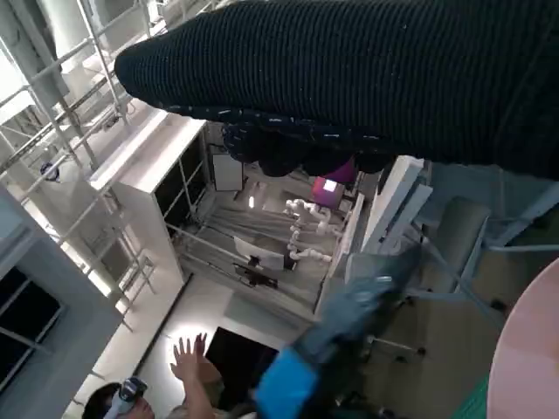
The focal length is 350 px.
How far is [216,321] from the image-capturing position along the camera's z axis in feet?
14.984

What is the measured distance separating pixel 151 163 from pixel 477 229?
114.70 inches

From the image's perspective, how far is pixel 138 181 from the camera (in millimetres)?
3272

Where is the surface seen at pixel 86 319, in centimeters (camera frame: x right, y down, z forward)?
(-174.0, 100.8, 317.6)

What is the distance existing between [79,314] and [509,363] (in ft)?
11.925

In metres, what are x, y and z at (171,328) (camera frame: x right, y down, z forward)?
(-1.364, 1.540, 4.477)

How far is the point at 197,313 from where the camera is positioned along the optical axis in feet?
15.113

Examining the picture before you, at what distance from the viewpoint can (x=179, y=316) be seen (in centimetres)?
456.8

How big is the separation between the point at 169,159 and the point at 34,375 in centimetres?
216.9

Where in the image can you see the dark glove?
(367,78)

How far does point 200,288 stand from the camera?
15.726 feet

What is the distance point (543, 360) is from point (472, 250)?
45.91 inches

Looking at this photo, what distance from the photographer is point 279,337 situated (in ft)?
14.850

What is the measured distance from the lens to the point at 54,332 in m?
3.106

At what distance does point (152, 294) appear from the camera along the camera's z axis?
4643mm
